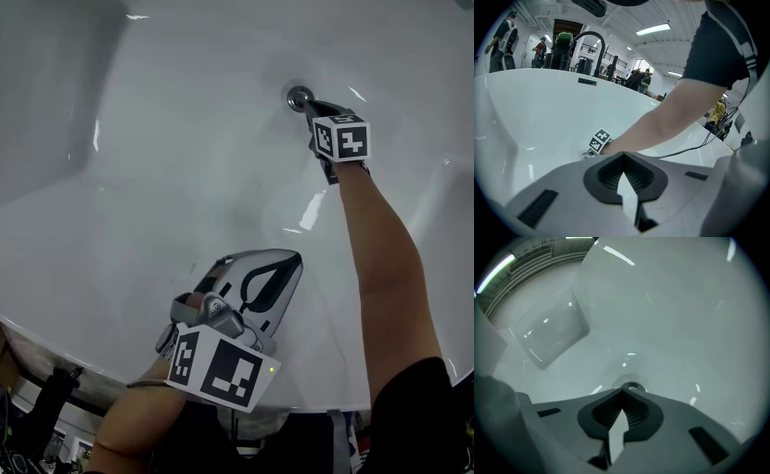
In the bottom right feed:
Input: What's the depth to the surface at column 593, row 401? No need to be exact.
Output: 0.06 meters
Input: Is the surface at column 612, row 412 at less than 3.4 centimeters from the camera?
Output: no
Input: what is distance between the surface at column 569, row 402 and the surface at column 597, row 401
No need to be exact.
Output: 0.03 meters
